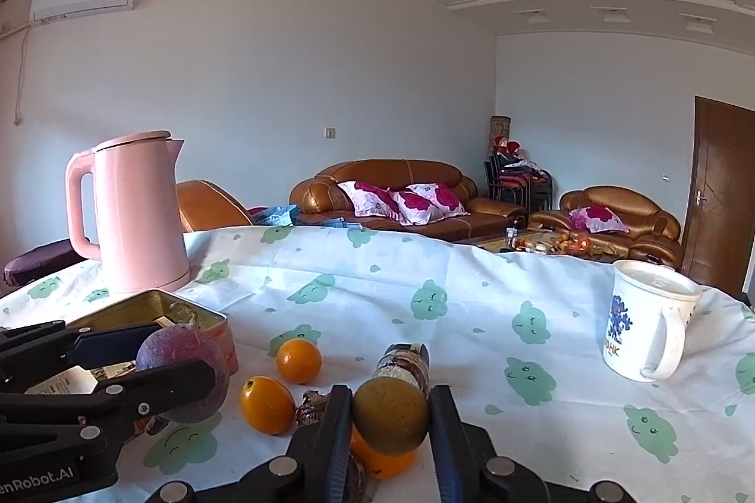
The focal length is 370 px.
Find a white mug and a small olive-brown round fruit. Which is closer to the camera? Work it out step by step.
White mug: at (651, 301), depth ≈ 25.2 cm
Small olive-brown round fruit: at (390, 411), depth ≈ 10.6 cm
Comparison: 10.6 < 25.2
Closer to the camera: small olive-brown round fruit
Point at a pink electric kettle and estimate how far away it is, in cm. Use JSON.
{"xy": [140, 248], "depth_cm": 40.7}
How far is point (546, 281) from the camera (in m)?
0.406
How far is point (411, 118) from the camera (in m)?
3.327
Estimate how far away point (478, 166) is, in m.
4.203
